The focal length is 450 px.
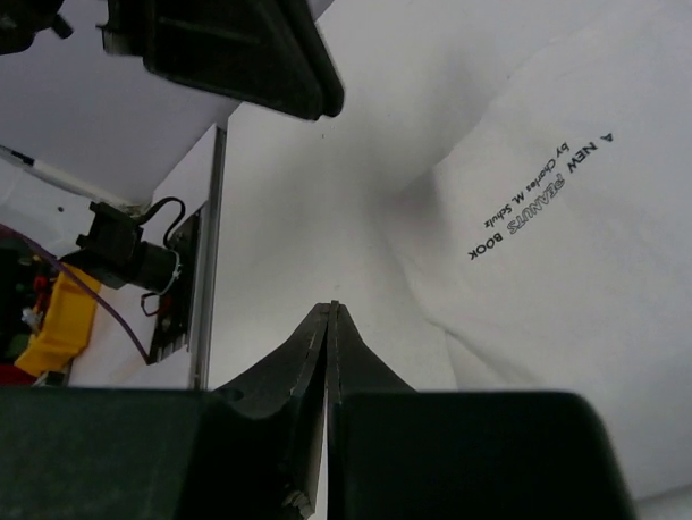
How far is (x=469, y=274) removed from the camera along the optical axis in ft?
0.824

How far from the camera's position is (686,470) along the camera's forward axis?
179 millimetres

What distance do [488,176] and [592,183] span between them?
0.057m

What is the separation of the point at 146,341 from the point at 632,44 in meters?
0.633

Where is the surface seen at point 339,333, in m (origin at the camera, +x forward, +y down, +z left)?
(0.111, 0.018, 0.002)

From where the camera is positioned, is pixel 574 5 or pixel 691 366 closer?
pixel 691 366

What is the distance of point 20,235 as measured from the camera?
503mm

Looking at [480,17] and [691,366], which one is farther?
[480,17]

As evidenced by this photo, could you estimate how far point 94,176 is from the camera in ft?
2.860

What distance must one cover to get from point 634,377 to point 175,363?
1.615ft

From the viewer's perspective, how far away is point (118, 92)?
743mm

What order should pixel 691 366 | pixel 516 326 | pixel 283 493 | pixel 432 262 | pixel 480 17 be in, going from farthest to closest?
pixel 480 17
pixel 432 262
pixel 516 326
pixel 691 366
pixel 283 493

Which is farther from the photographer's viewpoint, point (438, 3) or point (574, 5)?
point (438, 3)

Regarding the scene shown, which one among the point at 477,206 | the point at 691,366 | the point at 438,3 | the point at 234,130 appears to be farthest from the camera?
the point at 234,130

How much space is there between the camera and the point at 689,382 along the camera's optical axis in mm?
177

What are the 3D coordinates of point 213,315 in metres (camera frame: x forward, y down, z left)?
(0.527, 0.065, 0.157)

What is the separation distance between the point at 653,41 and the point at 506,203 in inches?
5.28

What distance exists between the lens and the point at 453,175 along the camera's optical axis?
28.7 centimetres

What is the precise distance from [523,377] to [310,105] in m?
0.158

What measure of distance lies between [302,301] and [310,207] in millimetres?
106

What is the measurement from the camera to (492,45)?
1.171 ft

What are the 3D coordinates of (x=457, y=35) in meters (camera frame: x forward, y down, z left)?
(0.395, -0.200, -0.100)

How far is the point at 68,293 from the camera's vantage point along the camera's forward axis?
833 millimetres
